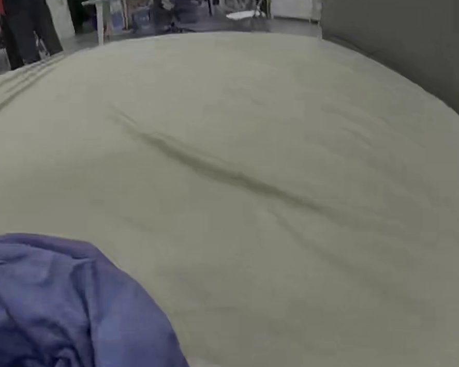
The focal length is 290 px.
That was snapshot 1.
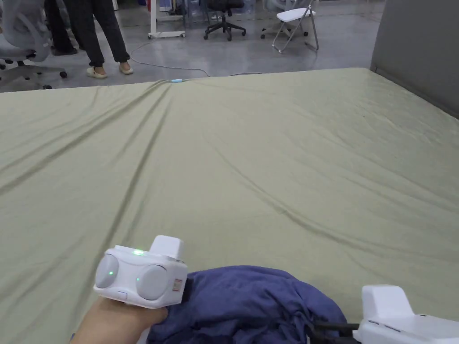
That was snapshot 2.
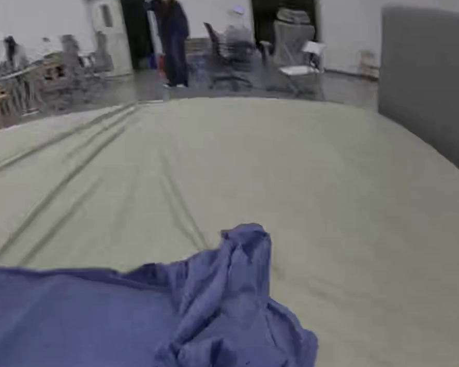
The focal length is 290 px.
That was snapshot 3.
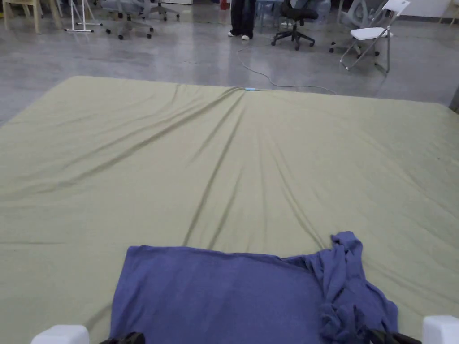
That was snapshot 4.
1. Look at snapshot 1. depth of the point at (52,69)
29.8 inches.
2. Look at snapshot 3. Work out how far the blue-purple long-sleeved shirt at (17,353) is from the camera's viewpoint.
Depth: 8.7 inches.
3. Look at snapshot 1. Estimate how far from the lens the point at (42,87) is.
It's 23.7 inches away.
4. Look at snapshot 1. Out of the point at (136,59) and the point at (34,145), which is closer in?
That would be the point at (34,145).
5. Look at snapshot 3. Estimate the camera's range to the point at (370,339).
11.5 inches.
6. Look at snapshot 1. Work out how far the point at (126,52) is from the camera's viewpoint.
I'd say 32.2 inches.
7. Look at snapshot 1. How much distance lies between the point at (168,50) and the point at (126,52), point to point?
Looks like 5.5 inches.
